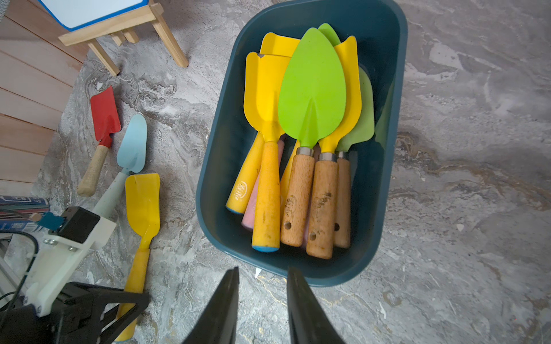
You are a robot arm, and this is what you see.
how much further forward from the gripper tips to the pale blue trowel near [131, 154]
23.6 cm
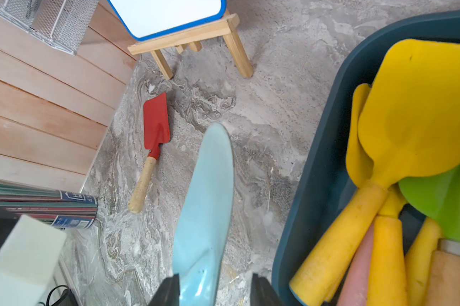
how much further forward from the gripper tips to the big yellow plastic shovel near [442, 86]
10.1 cm
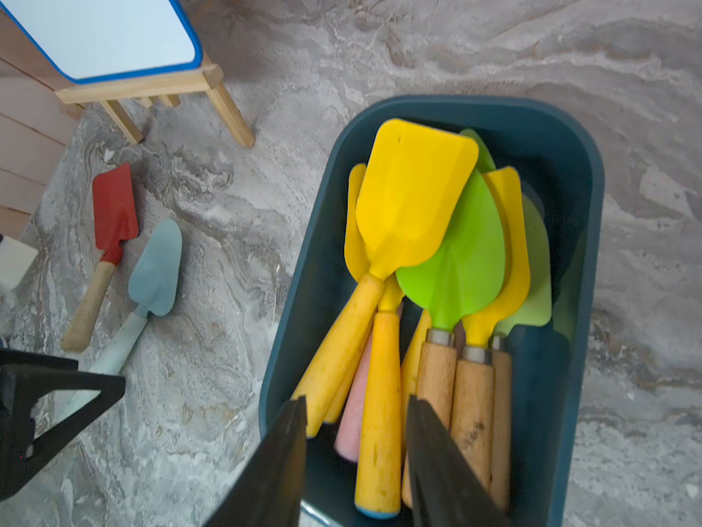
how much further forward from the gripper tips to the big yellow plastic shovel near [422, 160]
15.1 cm
